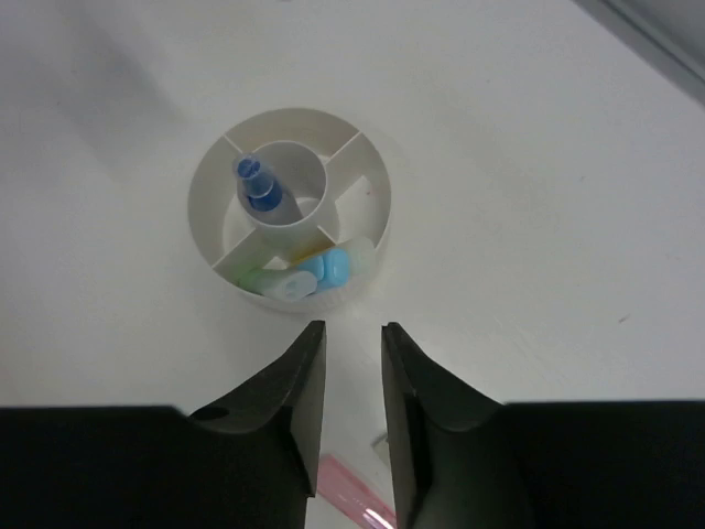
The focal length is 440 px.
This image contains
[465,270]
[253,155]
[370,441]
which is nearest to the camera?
[253,155]

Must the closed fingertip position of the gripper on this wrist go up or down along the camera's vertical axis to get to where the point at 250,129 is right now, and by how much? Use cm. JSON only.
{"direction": "up", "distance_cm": 12.9}

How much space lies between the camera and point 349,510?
333mm

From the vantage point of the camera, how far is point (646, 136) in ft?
1.325

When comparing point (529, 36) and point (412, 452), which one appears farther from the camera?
point (529, 36)

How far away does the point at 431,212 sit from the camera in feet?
1.295

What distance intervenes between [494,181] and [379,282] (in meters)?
0.143

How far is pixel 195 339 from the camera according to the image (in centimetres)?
37.6

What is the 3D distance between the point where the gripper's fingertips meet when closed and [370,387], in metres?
0.225

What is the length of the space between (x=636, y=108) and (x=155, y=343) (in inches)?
19.50

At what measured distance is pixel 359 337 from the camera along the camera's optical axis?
1.215ft

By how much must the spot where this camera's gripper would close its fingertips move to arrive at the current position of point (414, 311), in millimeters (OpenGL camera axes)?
(49, -14, -225)

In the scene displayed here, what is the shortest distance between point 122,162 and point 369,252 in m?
0.302

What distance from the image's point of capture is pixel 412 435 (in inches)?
2.91

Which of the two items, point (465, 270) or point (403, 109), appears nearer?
point (465, 270)

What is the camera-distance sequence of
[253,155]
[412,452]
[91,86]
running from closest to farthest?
[412,452] → [253,155] → [91,86]

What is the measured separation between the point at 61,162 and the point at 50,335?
0.561 ft

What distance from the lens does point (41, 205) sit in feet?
1.358

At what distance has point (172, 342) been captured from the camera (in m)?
0.376

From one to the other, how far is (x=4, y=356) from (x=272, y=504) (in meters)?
0.440

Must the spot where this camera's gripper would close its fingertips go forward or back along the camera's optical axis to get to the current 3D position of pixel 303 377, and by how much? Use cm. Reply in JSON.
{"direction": "back", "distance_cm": 5.3}

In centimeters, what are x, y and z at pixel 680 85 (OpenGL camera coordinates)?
(31.0, 17.9, -41.5)

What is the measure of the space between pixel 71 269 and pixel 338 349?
0.260m

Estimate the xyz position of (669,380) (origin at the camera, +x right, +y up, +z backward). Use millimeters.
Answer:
(252, -90, -350)

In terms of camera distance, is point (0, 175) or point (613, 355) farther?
point (0, 175)

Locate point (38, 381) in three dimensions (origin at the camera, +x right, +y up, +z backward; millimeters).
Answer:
(-281, -97, -373)

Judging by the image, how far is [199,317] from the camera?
0.380 metres
